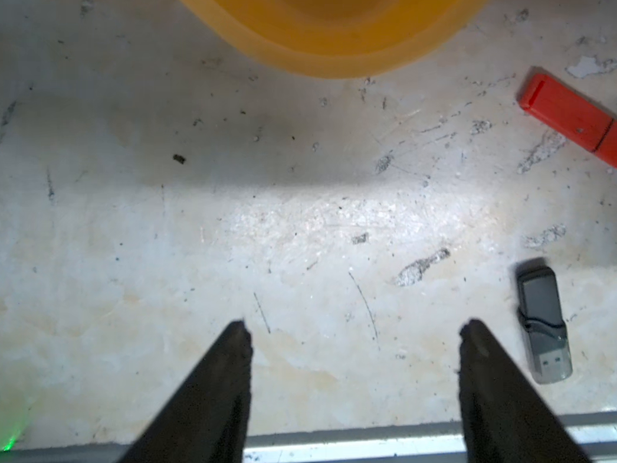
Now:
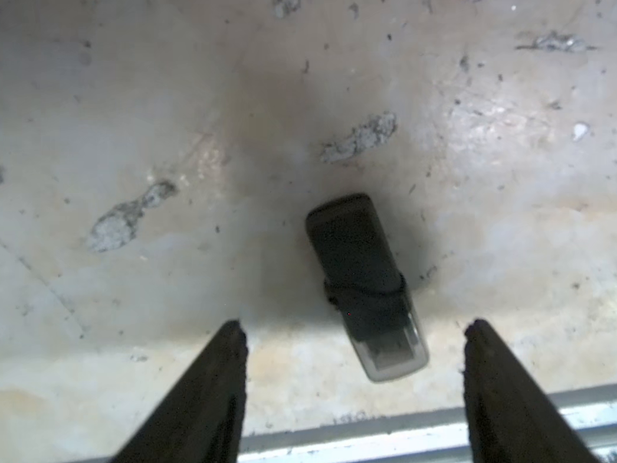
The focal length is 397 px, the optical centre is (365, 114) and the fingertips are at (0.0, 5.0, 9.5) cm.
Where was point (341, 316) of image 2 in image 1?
[529, 337]
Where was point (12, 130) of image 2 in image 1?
[379, 215]
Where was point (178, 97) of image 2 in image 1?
[463, 206]
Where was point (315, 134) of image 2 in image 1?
[525, 231]
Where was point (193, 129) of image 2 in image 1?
[466, 223]
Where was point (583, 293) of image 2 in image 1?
out of view
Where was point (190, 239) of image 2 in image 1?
[449, 283]
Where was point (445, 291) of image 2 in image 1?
[578, 330]
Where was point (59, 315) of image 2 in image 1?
[366, 323]
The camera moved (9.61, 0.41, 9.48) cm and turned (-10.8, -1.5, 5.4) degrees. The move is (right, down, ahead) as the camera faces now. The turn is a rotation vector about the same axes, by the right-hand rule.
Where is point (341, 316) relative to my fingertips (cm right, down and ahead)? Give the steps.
In image 1: (529, 337)
Lens distortion: small
Corrected for the turn = (529, 337) rotated by (10.8, 1.5, -5.4) degrees = (544, 234)
Shift in x = 544 - 341 = 203 px
Pixels from centre = 544 - 365 = 179 px
Depth = (focal length * move right - pixels from centre * move ahead) / shift = (397 * 9.61 - 179 * 9.48) / 203 = (3815.17 - 1696.92) / 203 = 2118.25 / 203 = 10.4 cm
Right of the camera: about -0.6 cm
Down from the camera: about 4.9 cm
From the fingertips = (right, down, depth) - fingertips = (-0.6, 4.9, 10.4) - (0.0, 5.0, 9.5) = (-0.6, -0.1, 0.9) cm
Between the fingers? maybe
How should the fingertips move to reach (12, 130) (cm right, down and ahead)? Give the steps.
In image 1: (379, 215)
Lens distortion: small
Corrected for the turn = (379, 215) rotated by (10.8, 1.5, -5.4) degrees = (395, 136)
Shift in x = 395 - 12 = 383 px
Pixels from centre = 395 - 365 = 30 px
Depth = (focal length * move right - pixels from centre * move ahead) / shift = (397 * 9.61 - 30 * 9.48) / 383 = (3815.17 - 284.4) / 383 = 3530.77 / 383 = 9.2 cm
Right of the camera = (x - centre x) * depth / focal length = (12 - 365) * 9.2 / 397 = -8.2 cm
Down from the camera = (y - centre y) * depth / focal length = (130 - 114) * 9.2 / 397 = 0.4 cm
From the fingertips = (right, down, depth) - fingertips = (-8.2, 0.4, 9.2) - (0.0, 5.0, 9.5) = (-8.2, -4.6, -0.3) cm
Between the fingers? no
